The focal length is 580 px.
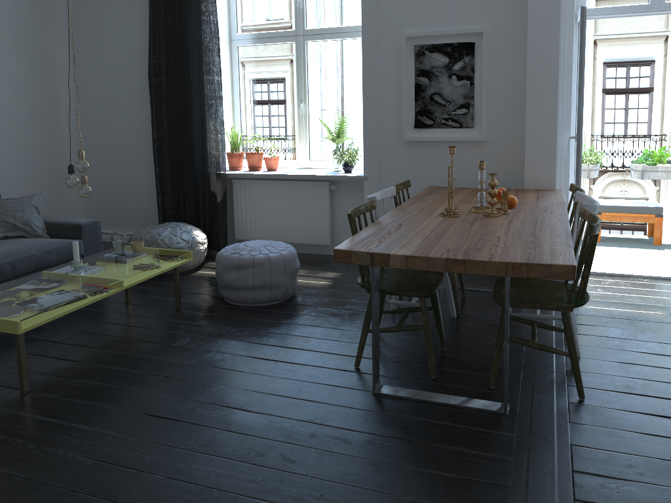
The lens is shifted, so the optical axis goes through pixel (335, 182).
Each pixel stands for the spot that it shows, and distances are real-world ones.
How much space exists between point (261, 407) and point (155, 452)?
0.51 m

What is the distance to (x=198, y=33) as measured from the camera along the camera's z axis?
5306 millimetres

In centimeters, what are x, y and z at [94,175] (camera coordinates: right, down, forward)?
(-256, -8, 611)

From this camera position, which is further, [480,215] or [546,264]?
[480,215]

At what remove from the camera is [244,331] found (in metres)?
3.55

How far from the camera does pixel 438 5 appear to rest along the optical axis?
4.67 meters

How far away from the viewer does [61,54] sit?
5.82 metres

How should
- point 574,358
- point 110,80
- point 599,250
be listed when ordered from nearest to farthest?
point 574,358 → point 599,250 → point 110,80

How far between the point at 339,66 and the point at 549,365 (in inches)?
135

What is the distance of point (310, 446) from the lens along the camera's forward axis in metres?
2.32

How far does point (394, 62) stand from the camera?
485 centimetres

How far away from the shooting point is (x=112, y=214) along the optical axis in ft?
20.0

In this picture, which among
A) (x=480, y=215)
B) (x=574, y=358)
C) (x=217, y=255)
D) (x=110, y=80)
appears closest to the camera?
(x=574, y=358)

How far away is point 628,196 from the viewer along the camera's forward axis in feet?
39.0

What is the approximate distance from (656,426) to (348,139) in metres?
3.55

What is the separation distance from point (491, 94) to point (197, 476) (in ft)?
11.5

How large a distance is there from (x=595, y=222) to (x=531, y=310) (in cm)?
128

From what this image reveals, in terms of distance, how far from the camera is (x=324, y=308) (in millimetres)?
3942

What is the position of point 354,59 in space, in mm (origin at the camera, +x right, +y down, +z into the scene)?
(183, -1165, 5468)

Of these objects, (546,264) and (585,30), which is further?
(585,30)

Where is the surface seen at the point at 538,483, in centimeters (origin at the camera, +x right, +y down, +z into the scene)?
(72, 107, 206)

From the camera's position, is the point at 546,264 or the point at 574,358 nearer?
the point at 546,264

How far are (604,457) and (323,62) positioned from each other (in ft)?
13.8
